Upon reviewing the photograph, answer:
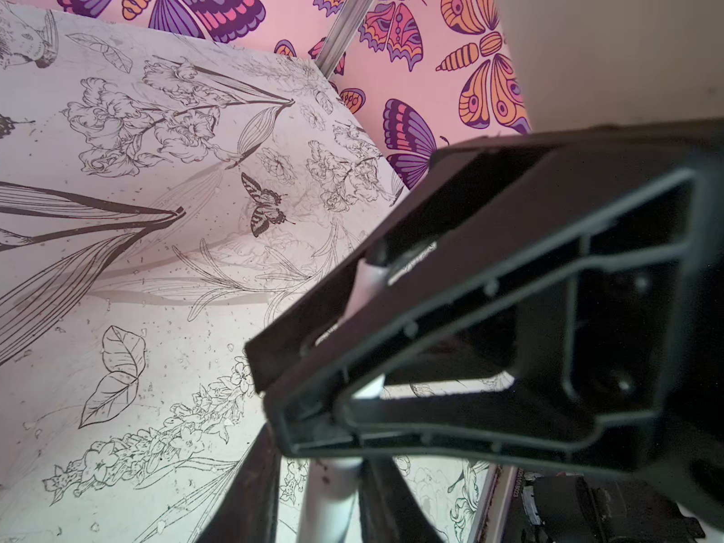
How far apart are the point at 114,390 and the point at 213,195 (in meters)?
0.21

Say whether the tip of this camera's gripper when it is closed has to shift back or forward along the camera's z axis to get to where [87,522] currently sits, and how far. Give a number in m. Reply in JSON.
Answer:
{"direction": "forward", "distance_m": 0.067}

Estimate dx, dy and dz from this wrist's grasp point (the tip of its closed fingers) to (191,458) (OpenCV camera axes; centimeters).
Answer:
(-10.9, 7.8, 11.5)

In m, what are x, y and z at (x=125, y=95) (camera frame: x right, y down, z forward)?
(-0.268, -0.187, 0.306)

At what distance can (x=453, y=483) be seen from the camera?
363 millimetres

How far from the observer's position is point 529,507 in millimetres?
399

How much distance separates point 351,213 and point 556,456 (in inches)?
16.81

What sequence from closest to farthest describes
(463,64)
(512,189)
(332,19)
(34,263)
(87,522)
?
(512,189), (87,522), (34,263), (463,64), (332,19)

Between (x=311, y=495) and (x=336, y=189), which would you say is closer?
(x=311, y=495)

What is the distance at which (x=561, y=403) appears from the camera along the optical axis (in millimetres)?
75

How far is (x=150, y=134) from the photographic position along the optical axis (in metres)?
0.30

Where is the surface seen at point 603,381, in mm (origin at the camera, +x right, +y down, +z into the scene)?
(48, 21, 71)

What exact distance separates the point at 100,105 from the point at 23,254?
0.18 metres

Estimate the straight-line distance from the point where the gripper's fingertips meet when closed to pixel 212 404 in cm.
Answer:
18.2

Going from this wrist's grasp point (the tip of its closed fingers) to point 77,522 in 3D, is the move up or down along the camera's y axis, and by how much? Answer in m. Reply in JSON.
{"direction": "down", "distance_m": 0.089}

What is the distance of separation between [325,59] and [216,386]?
68.9 centimetres

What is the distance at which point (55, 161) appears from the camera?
0.23 metres

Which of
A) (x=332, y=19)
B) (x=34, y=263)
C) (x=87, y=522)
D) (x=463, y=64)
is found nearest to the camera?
(x=87, y=522)

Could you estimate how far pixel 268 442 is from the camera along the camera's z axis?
7.9 centimetres

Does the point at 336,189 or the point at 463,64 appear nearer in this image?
the point at 336,189

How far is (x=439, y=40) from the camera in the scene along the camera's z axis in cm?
57.7

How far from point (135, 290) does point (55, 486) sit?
12.8 centimetres

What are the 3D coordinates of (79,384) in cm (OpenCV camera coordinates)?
(-19.2, 7.2, 18.3)

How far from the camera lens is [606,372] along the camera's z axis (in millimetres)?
71

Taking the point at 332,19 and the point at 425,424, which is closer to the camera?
the point at 425,424

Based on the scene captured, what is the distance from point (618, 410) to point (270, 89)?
0.57 meters

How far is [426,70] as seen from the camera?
23.75 inches
